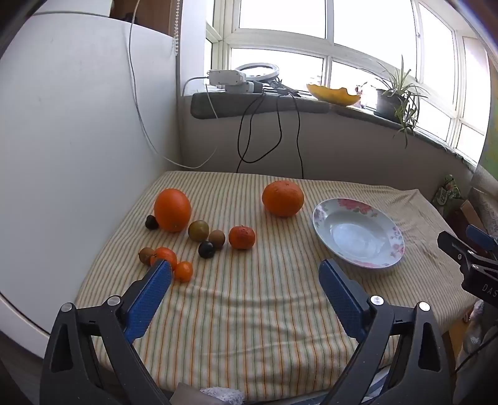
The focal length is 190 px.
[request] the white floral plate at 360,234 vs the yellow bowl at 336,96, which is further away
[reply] The yellow bowl
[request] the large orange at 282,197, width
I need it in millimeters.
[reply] 74 millimeters
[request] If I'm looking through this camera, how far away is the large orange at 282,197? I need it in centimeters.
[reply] 31.5 centimeters
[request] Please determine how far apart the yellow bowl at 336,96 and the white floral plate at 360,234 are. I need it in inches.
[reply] 16.8 inches
